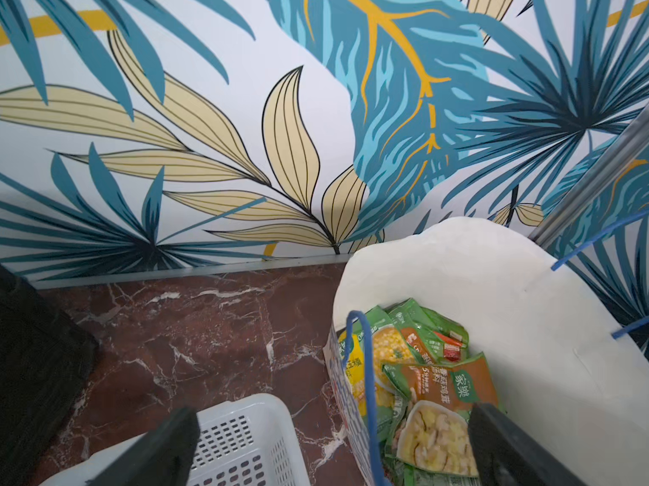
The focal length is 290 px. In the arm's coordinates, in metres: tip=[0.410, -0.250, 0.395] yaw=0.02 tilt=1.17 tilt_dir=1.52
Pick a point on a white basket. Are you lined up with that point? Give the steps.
White basket: pixel (249, 471)
Where the gripper would land if it went straight down: (290, 482)
Offset right in the picture ~ -0.053 m
Offset up in the picture ~ 0.015 m
Picture right, in the arm's axes = (cos(yaw), sin(yaw)) = (cos(0.02), sin(0.02)) = (1.000, 0.020)
Picture up, in the arm's axes = (-sin(yaw), cos(yaw)) = (-0.020, 1.000)
Move = offset right * picture right + offset up * picture up = -0.053 * (1.000, 0.020) + 0.015 * (-0.020, 1.000) = (-0.053, 0.014) m
Goal = tip + move = (0.410, -0.250) + (-0.053, 0.014) = (0.357, -0.236) m
Distance to move = sqrt((-0.053)**2 + 0.014**2) = 0.055 m
Lined up (within 0.02 m)? 0.055 >= 0.02, so no
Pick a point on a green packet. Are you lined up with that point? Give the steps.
Green packet: pixel (419, 330)
Where the gripper would land if it went straight down: (290, 482)
Offset right in the picture ~ 0.185 m
Offset up in the picture ~ 0.178 m
Picture right, in the arm's axes = (cos(yaw), sin(yaw)) = (cos(0.02), sin(0.02)) = (1.000, 0.020)
Picture up, in the arm's axes = (-sin(yaw), cos(yaw)) = (-0.020, 1.000)
Move = offset right * picture right + offset up * picture up = 0.185 * (1.000, 0.020) + 0.178 * (-0.020, 1.000) = (0.181, 0.182) m
Goal = tip + move = (0.410, -0.250) + (0.181, 0.182) = (0.591, -0.068) m
Distance to move = sqrt(0.181**2 + 0.182**2) = 0.257 m
Lined up (within 0.02 m)? 0.257 >= 0.02, so no
